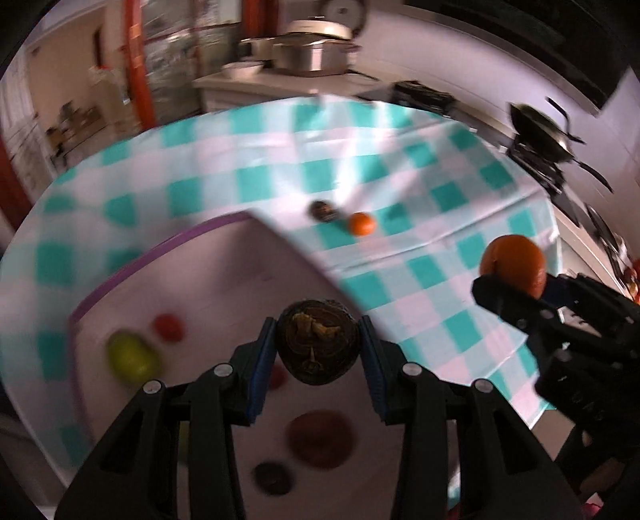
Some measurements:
If this image were mirrored left-to-right, would the green fruit at pixel 130,356 then be to the right or left of the dark wrinkled fruit at pixel 318,346? right
If the small red fruit at pixel 168,326 stays put and the small orange at pixel 362,224 is nudged so they touch, which way is the small orange at pixel 362,224 nudged, left or right, as the camera sees it? left
A tight bounding box around the dark wrinkled fruit at pixel 318,346 must grow to also include the small red fruit at pixel 168,326. Which side edge has to be pushed outward, the left or right one? left
Moving the small orange at pixel 362,224 and the small red fruit at pixel 168,326 only sideways so that one eclipses the other as seen from the camera, which gets eclipsed, the small red fruit at pixel 168,326 or the small orange at pixel 362,224? the small orange
Seen by the camera, which item is not farther right, the small orange at pixel 362,224 or the green fruit at pixel 130,356? the green fruit
